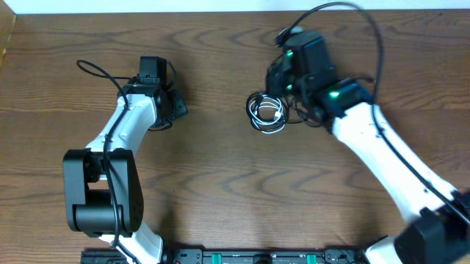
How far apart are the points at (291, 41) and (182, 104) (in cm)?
34.6
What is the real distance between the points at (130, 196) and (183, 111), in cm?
38.1
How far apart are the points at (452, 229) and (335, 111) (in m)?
0.221
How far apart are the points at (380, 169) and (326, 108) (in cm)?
11.9
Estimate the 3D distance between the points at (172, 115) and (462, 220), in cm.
61.3
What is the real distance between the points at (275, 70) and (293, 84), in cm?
5.2
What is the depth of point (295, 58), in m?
0.564
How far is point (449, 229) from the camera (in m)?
0.450
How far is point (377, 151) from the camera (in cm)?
46.6
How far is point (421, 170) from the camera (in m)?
0.440
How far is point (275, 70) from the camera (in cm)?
66.3
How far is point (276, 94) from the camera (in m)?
0.682
